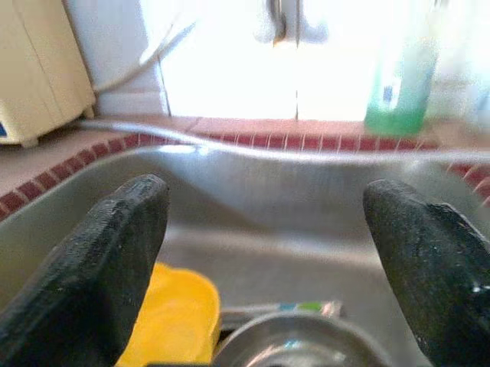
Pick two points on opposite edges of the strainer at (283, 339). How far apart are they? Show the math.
Actual size ≈ 12.9 cm
Edges: (226, 339), (370, 339)
Size in the image = 370 − 226 = 144 px
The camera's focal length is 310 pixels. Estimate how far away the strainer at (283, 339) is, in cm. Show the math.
Depth = focal length × actual size / size in the image = 310 × 12.9 / 144 = 27.8 cm
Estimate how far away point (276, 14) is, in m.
0.31
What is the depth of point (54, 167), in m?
0.33
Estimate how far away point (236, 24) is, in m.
0.38
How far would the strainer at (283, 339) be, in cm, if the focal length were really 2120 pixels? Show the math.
Depth = focal length × actual size / size in the image = 2120 × 12.9 / 144 = 189.9 cm
